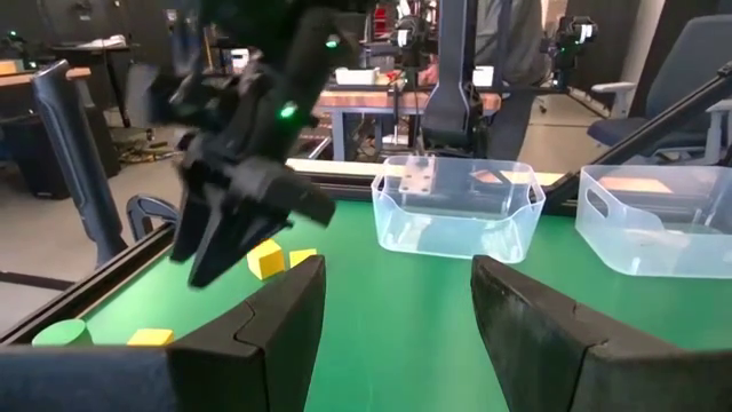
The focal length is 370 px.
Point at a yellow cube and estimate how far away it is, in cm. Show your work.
Pixel: (265, 258)
Endpoints: (249, 268), (281, 252)
Apparent size = √((281 − 249)² + (268 − 252)²) = 36 px
Actual size ≈ 4.0 cm
Distance = focal length × actual size / apparent size = 370 × 4.0 / 36 = 41.1 cm
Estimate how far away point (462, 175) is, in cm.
52.4
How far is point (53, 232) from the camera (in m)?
2.268
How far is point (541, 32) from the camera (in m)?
1.524
